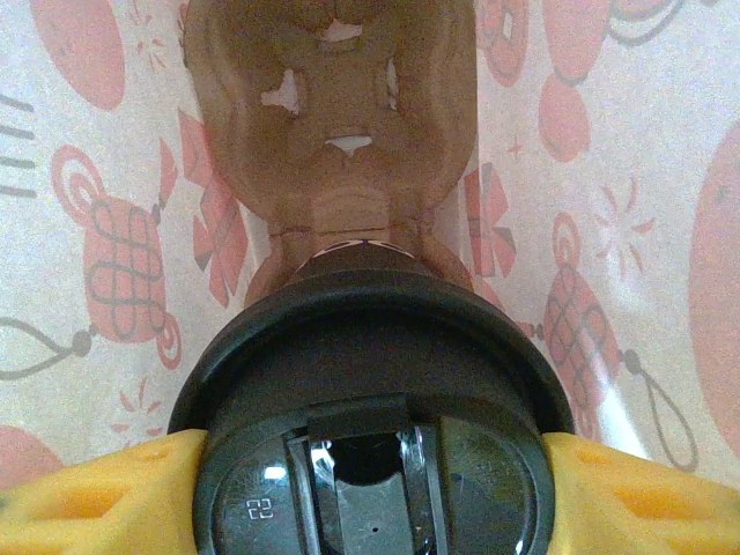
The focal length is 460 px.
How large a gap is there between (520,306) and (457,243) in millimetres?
48

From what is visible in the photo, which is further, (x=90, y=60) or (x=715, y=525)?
(x=90, y=60)

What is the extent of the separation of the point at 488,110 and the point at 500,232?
43mm

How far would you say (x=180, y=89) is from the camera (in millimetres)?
151

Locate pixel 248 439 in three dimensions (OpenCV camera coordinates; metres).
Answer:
(-0.020, 0.026, 0.074)

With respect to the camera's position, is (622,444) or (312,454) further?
(622,444)

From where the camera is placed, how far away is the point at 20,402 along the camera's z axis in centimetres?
7.5

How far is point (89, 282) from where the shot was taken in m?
0.096

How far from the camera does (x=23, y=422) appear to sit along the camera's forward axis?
0.245 feet

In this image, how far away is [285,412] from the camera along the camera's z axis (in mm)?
72

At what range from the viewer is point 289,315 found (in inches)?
3.40

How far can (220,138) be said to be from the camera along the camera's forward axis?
0.571 feet

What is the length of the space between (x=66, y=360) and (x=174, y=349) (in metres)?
0.045

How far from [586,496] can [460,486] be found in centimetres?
2.0

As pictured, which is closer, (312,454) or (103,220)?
(312,454)

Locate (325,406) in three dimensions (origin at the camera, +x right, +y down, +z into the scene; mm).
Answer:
(-7, 20, 71)

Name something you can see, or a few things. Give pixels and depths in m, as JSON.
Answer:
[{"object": "brown cardboard cup carrier", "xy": [335, 115], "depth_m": 0.205}, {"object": "takeout coffee", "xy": [370, 382], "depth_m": 0.074}]

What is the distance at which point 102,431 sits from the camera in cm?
9.5
